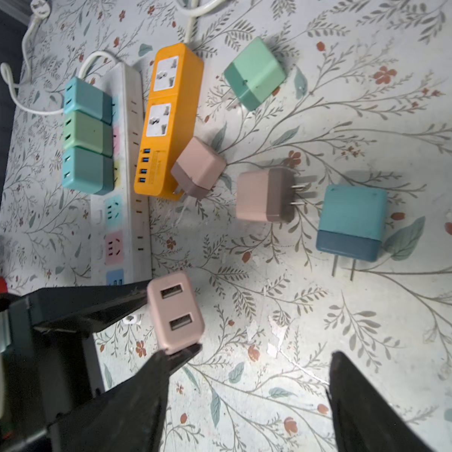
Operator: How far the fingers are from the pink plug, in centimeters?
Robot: 6.9
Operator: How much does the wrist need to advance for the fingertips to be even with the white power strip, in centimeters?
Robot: 27.8
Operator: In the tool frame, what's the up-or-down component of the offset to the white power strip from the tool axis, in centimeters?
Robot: up 4.1
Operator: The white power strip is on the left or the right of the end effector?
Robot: left
